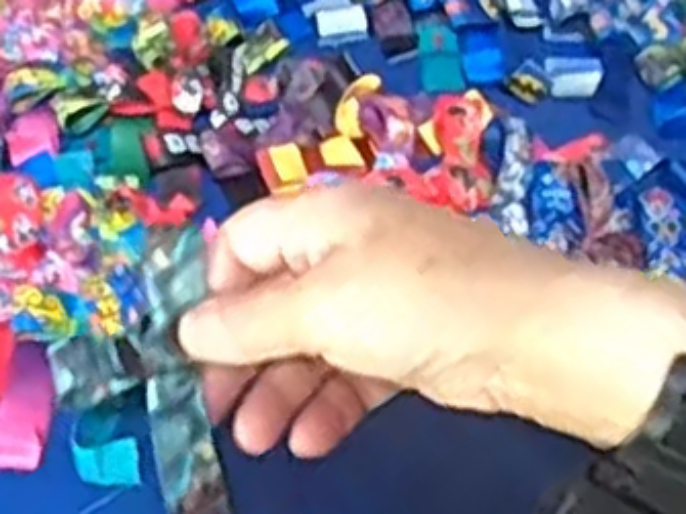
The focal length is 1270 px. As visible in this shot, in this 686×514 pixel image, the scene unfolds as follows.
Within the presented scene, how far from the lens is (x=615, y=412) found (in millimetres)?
388

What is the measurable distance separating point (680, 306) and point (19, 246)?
0.301 metres

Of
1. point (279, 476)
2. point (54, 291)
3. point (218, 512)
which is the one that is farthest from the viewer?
point (54, 291)

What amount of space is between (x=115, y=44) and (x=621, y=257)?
0.275 m

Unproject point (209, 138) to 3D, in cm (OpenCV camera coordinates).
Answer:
(-6.1, -5.4, 58.0)

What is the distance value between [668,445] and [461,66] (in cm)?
29.7

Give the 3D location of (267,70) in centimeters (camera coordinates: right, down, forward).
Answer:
(-3.8, -9.4, 63.9)

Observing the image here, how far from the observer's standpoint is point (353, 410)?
45.5 cm

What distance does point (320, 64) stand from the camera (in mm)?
629

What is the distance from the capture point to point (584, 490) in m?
0.393

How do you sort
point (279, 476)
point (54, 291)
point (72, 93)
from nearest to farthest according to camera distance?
point (279, 476) < point (54, 291) < point (72, 93)

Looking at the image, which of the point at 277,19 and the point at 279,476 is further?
the point at 277,19

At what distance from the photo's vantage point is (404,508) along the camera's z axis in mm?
458

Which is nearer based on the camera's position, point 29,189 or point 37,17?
point 29,189

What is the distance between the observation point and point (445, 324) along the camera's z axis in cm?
38.7

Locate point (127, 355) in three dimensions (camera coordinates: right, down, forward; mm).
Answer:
(-73, 33, 431)

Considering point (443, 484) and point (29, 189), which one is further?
point (29, 189)

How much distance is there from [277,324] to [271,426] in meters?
0.047

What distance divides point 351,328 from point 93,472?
0.476 ft

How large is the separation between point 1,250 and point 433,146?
0.205 m

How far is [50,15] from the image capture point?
64.9 cm

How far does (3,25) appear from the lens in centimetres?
64.6

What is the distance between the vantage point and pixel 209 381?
0.440 m
